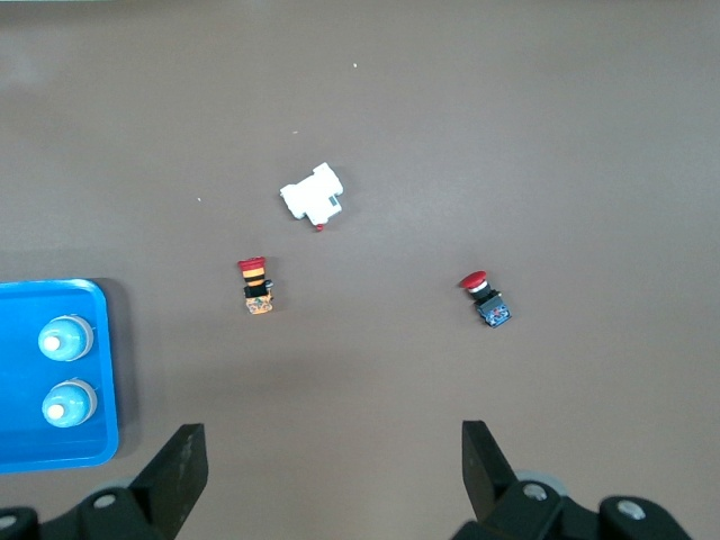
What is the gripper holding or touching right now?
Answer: The gripper isn't holding or touching anything.
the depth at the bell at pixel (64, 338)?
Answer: 22.9 in.
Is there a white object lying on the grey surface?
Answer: Yes, there is.
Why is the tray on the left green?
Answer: It's not green, it's blue.
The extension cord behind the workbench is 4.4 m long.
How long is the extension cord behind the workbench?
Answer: The extension cord behind the workbench is 4.4 m long.
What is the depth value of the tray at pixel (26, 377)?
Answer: 24.5 in.
